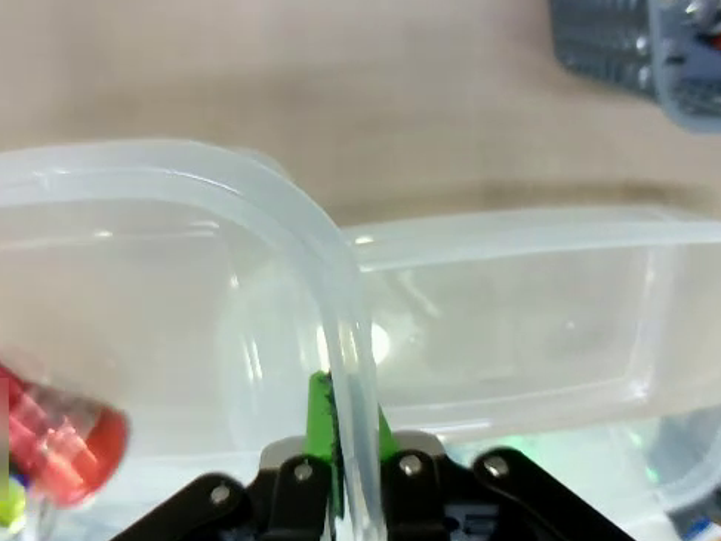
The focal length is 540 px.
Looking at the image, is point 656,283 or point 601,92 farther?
point 656,283

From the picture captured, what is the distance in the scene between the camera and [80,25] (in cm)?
25.8

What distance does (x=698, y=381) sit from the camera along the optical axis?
1.284 ft

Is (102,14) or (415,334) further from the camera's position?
(415,334)

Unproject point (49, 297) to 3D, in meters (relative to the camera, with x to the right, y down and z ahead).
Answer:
(-0.200, 0.016, 0.308)

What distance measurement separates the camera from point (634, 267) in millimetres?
343

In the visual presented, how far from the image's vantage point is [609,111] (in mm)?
301

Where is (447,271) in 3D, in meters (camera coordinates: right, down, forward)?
(0.055, 0.001, 0.335)

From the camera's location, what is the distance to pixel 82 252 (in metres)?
0.297

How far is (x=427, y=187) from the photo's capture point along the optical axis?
313 mm

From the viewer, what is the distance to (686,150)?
12.30 inches

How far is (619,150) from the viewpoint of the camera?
0.310 meters

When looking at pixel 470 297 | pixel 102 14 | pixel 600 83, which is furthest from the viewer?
pixel 470 297

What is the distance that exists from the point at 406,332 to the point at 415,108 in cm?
14.3

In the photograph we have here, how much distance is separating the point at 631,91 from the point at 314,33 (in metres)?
0.166

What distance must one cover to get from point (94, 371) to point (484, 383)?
27.4cm

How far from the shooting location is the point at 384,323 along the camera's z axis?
0.347 m

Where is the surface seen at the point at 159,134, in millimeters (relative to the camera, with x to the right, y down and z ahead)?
(-115, -79, 289)

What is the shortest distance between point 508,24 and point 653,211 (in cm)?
15.9

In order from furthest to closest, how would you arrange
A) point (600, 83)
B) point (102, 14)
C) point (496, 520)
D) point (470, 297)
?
point (470, 297), point (600, 83), point (102, 14), point (496, 520)

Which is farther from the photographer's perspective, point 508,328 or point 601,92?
point 508,328

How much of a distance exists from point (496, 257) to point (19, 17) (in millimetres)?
330

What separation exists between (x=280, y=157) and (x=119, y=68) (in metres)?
0.108
